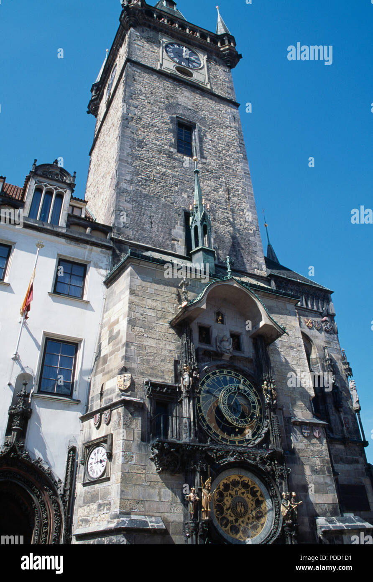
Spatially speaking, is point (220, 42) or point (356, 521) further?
point (220, 42)

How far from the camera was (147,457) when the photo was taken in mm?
11094

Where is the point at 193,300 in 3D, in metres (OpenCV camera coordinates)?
(0.22, 0.27, 14.08)

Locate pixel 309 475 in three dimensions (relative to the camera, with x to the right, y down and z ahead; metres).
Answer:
(3.46, 5.18, 12.95)

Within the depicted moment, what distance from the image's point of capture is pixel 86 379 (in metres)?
13.4

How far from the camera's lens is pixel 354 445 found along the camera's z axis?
17188mm

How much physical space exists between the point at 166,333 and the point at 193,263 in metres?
4.03

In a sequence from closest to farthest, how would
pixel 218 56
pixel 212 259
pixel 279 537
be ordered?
pixel 279 537 < pixel 212 259 < pixel 218 56

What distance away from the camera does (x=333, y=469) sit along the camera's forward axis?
15359mm

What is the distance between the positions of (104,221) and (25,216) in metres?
3.93

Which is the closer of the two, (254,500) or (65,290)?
(254,500)

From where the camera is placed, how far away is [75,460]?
12.1 meters

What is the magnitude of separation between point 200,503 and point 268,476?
224cm

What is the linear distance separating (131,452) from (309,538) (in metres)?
5.27

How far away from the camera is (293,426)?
44.7 feet

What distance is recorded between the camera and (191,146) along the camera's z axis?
853 inches

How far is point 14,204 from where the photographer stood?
15.4 metres

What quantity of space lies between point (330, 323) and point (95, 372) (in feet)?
37.3

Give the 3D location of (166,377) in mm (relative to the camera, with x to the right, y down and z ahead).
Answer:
(-558, 2374, 12664)

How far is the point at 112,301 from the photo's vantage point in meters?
14.4

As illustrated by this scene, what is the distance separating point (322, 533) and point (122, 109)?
58.8ft

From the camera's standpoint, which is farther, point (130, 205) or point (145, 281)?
point (130, 205)

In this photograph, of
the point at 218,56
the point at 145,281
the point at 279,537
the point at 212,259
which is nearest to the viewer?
the point at 279,537
